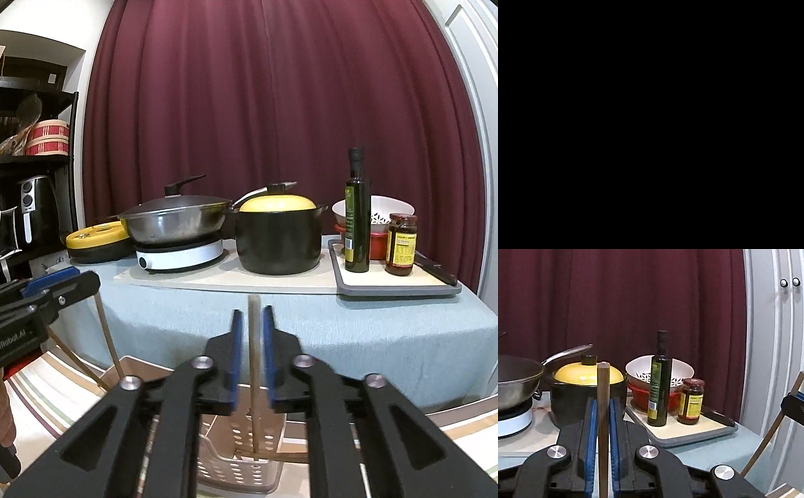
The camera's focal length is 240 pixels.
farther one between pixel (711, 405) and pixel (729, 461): pixel (711, 405)
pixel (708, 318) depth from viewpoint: 104 cm
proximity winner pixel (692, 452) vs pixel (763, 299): pixel (692, 452)
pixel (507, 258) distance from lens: 71 cm
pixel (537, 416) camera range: 66 cm
